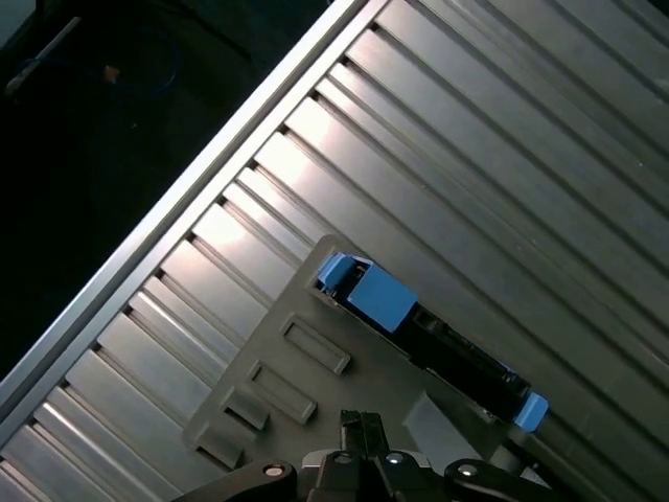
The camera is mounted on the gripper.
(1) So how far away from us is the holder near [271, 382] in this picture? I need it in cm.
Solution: 32.5 cm.
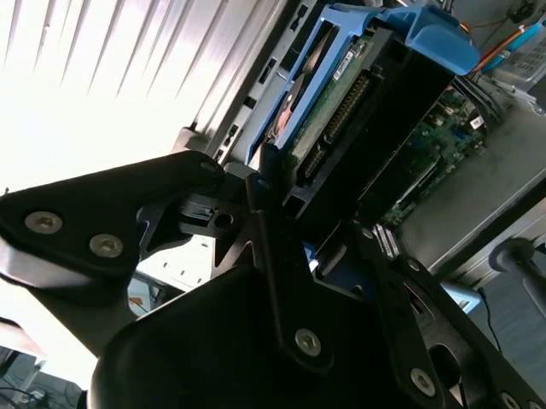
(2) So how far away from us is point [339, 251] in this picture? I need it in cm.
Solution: 12.1 cm.
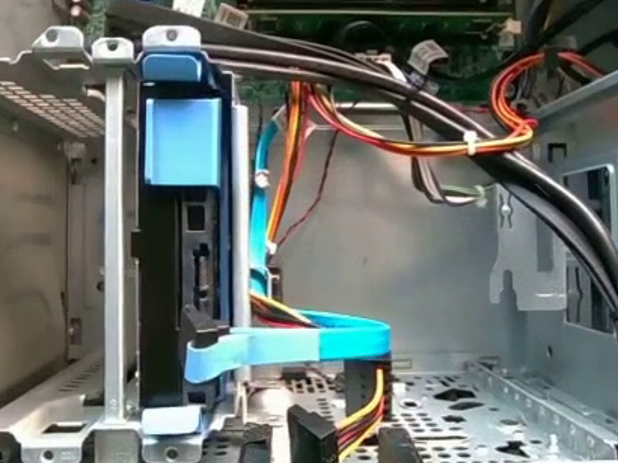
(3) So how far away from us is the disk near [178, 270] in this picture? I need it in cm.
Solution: 18.0 cm.
